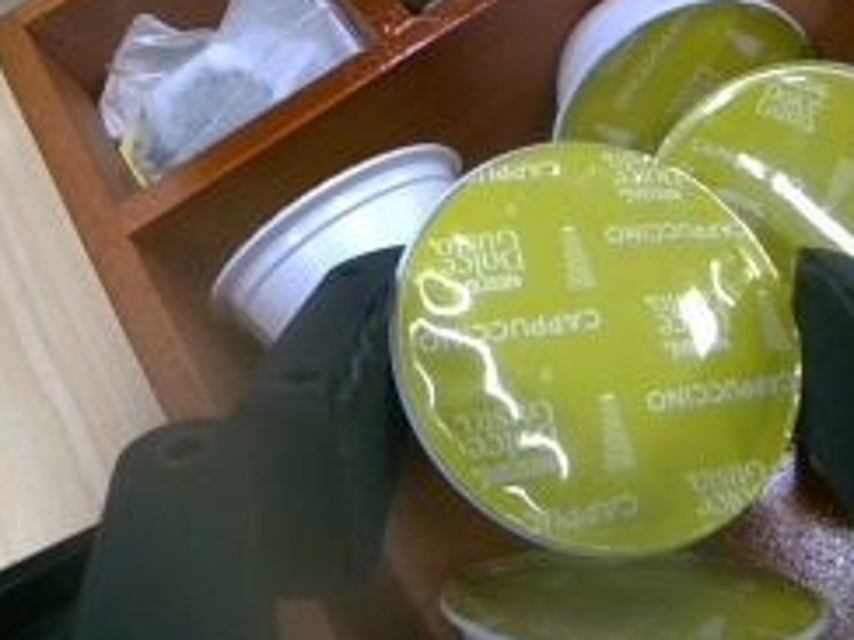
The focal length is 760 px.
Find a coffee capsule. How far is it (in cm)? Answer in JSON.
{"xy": [596, 347], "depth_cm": 8.6}
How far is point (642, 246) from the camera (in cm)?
9.1
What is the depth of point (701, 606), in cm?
8.0
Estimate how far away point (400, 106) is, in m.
0.142
